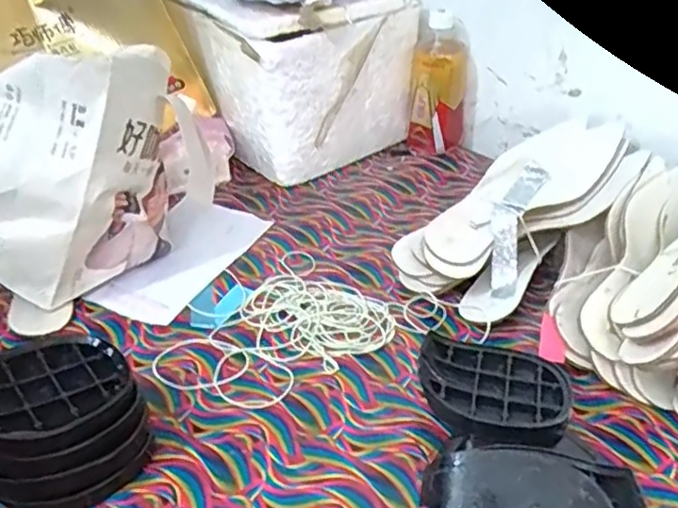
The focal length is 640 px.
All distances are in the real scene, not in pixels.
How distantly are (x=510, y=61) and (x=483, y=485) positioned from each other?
0.631m

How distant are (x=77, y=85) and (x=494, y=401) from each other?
1.525 ft

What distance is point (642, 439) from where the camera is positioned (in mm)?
510

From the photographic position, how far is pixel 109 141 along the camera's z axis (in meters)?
0.612

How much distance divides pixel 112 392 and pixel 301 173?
45.9 centimetres

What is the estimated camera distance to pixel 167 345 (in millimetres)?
605

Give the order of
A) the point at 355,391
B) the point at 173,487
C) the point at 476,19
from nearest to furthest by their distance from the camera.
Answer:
1. the point at 173,487
2. the point at 355,391
3. the point at 476,19

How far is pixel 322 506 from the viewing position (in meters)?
0.464

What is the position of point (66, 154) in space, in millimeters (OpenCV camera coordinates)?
(-254, -93, 605)

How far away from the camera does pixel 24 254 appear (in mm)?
608

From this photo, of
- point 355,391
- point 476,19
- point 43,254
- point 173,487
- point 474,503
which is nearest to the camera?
point 474,503

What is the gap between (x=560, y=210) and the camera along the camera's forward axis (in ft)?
2.227

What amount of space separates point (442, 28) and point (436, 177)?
19.6 cm

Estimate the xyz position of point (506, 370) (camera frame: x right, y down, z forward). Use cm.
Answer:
(13.9, 9.7, 52.7)

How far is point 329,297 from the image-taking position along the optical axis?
0.655m

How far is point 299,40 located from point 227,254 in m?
0.275

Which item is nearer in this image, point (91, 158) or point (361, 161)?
point (91, 158)

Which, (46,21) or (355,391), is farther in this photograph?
(46,21)

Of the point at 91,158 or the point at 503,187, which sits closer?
the point at 91,158

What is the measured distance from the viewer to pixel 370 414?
0.535 m

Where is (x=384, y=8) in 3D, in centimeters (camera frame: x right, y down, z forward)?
(5.9, -32.0, 84.1)

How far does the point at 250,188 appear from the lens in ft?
2.787

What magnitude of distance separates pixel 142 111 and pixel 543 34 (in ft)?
1.640
